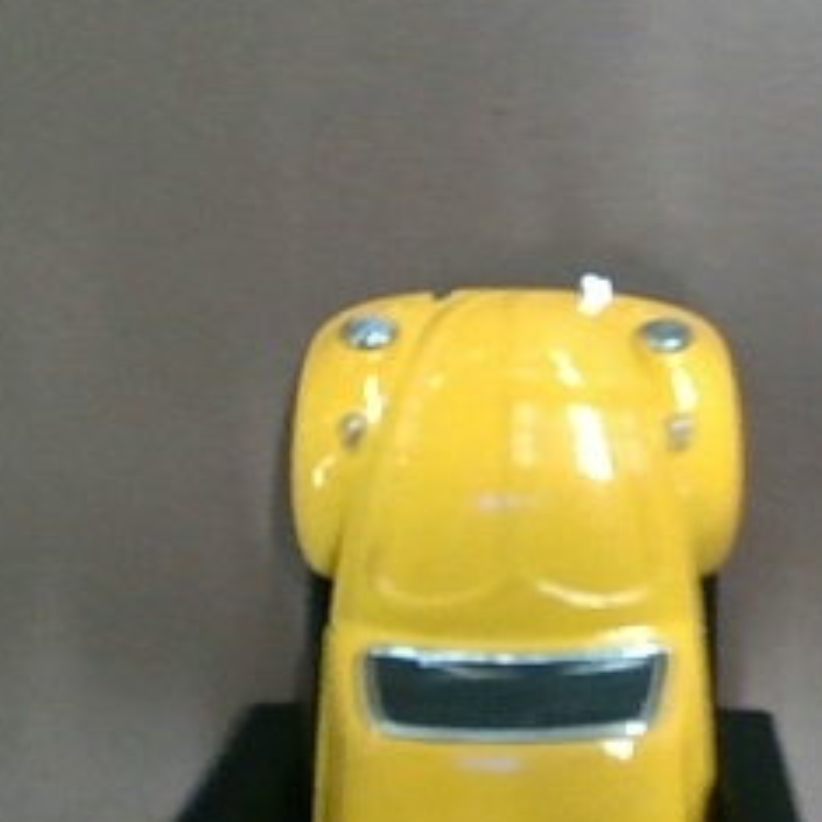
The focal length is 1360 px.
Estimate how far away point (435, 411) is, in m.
0.133
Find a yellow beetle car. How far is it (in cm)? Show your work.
Position in the image: (515, 669)
Edge pixels: (320, 699), (711, 699)
Apparent size = 711 - 320 = 391 px
True size: about 3.8 cm
Depth = focal length * true size / apparent size = 1360 * 3.8 / 391 = 13.2 cm
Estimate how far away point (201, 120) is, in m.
0.152
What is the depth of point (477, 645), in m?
0.129
